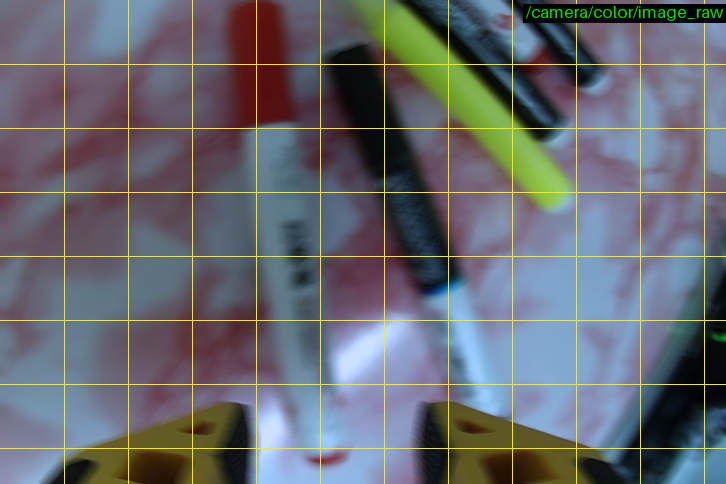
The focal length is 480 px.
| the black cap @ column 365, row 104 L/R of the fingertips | Right. |
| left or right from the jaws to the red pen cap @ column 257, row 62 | Left. |
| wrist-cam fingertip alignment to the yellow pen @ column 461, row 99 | Right: 5 cm, up: 4 cm. |
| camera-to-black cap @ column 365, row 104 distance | 14 cm. |
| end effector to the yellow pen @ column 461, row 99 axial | 9 cm. |
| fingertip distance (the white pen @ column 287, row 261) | 5 cm. |
